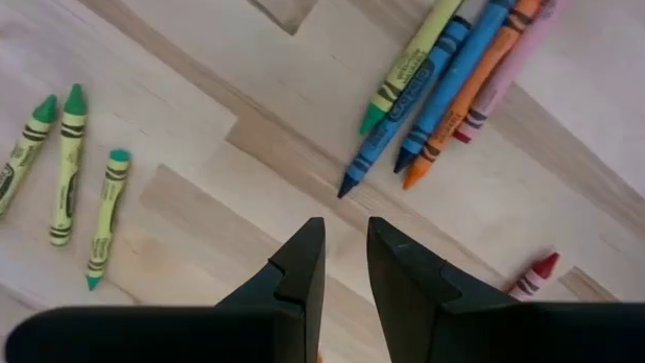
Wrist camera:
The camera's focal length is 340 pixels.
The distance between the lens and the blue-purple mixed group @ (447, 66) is 6 in.
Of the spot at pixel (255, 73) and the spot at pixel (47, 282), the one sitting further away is the spot at pixel (47, 282).
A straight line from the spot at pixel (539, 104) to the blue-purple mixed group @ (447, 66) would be 2 in long.
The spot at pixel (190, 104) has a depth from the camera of 6 in.
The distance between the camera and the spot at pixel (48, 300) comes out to 8 in.
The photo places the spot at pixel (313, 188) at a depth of 7 in.
